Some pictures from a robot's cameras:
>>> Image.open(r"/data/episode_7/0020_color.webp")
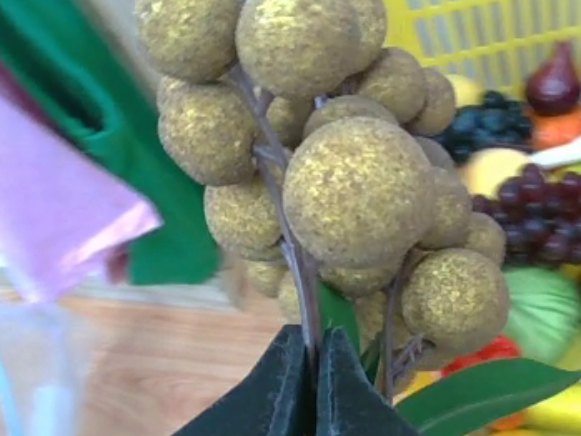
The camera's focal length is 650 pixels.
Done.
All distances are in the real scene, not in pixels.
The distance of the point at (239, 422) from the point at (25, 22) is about 33 cm.
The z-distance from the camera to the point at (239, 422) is 9 cm.
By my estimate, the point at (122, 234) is 45 cm from the camera.
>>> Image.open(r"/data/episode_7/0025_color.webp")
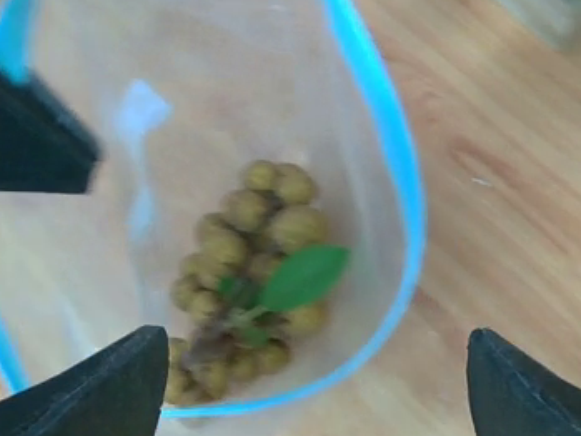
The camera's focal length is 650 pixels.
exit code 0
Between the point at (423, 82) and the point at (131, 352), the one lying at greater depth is the point at (423, 82).
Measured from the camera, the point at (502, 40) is 45 cm away.
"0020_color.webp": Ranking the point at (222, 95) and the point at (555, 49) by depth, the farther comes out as the point at (555, 49).
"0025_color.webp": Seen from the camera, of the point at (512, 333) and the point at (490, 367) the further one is the point at (512, 333).
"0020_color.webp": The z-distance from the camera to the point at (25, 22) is 36 cm.
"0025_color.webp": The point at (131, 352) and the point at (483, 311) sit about 31 cm from each other.
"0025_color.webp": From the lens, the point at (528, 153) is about 42 cm away.
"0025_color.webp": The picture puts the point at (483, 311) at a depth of 40 cm.
